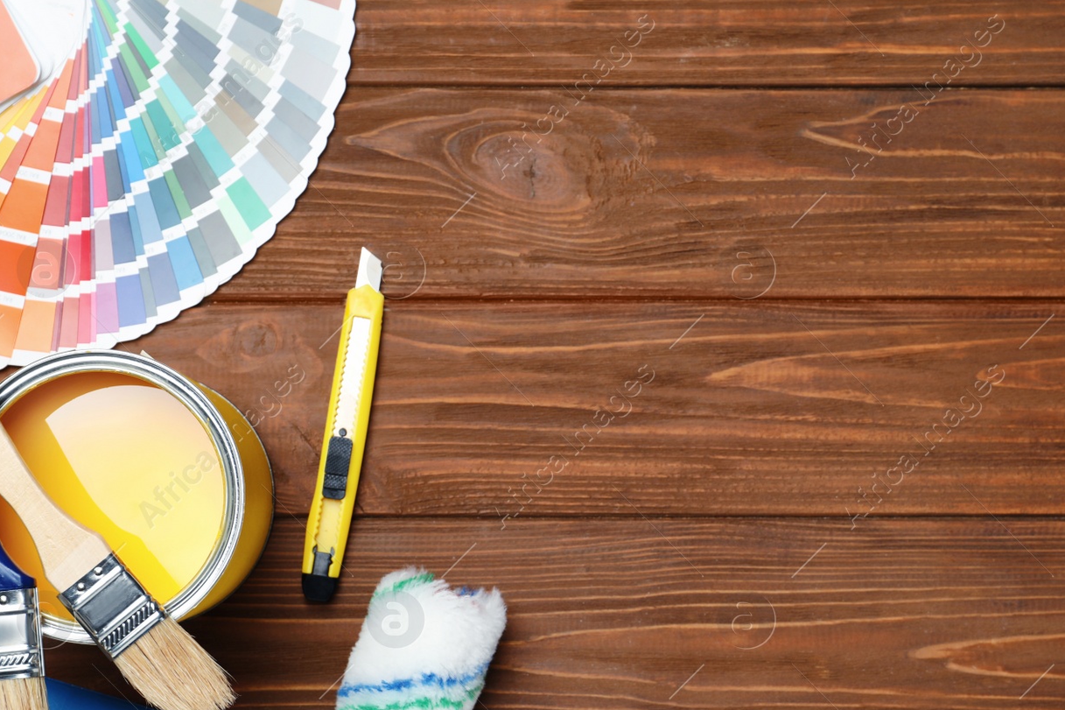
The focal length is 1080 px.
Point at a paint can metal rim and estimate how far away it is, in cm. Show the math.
Pixel: (192, 405)
Opposite edges: (92, 349), (212, 588)
Size in pixels = sqrt((212 - 92)**2 + (588 - 349)**2) = 267 px
True size ~ 9.9 cm
Distance from the camera = focal length * true size / size in pixels = 1080 * 9.9 / 267 = 40.0 cm
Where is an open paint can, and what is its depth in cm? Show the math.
Pixel: (139, 476)
Opposite edges: (16, 372), (248, 571)
Size in pixels = sqrt((248 - 16)**2 + (571 - 372)**2) = 306 px
True size ~ 11.8 cm
Distance from the camera = focal length * true size / size in pixels = 1080 * 11.8 / 306 = 41.6 cm
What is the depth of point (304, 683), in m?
0.478
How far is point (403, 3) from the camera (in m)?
0.488
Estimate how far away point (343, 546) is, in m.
0.474
